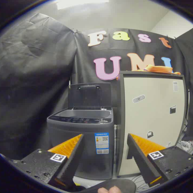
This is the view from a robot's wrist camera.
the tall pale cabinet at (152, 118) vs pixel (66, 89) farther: Pixel (66, 89).
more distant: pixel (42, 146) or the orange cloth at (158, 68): Pixel (42, 146).
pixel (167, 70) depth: 28.9cm.
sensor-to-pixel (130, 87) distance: 34.2cm.
